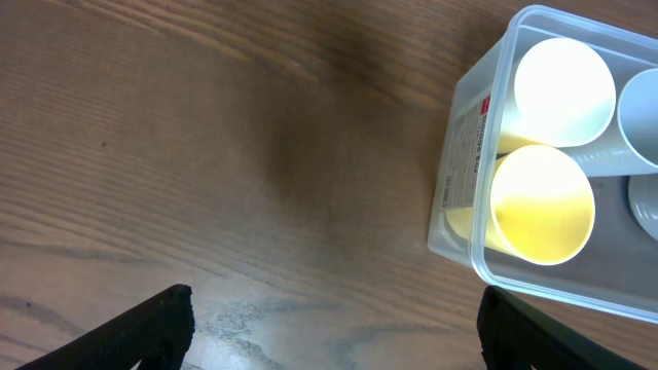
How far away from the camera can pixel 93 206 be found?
260 mm

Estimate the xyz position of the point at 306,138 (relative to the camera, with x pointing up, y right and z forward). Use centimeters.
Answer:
(4.1, -2.2, 28.9)

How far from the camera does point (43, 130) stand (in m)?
0.261

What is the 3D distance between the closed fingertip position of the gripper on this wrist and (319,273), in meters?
0.187

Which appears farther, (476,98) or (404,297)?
(404,297)

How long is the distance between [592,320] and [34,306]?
1.539 feet

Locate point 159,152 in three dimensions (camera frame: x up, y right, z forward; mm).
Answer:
(27, -140, 271)

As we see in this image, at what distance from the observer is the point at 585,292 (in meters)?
0.308

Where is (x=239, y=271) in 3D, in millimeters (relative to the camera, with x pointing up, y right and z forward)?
(-70, -75, 269)

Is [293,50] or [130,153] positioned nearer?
[130,153]

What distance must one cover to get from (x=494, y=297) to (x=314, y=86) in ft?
0.806

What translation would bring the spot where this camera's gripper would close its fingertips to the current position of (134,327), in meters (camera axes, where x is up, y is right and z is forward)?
(0.003, -0.041, -0.024)

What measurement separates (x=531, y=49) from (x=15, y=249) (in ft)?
1.306

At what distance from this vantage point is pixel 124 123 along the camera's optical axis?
10.61 inches

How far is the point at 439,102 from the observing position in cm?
30.9

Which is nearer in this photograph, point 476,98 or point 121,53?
point 476,98

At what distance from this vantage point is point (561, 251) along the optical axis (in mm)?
221

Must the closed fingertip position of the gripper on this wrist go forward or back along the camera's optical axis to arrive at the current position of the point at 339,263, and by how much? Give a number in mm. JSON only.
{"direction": "forward", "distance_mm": 186}

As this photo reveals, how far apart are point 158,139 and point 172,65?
0.065 meters

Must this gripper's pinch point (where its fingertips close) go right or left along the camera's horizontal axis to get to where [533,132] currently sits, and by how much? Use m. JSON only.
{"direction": "right", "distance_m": 0.136}

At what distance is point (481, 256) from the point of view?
195mm

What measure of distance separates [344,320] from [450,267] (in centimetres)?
10.3

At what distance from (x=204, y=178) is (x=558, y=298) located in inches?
10.43

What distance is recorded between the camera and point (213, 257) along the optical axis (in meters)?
0.268

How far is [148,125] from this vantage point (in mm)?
272
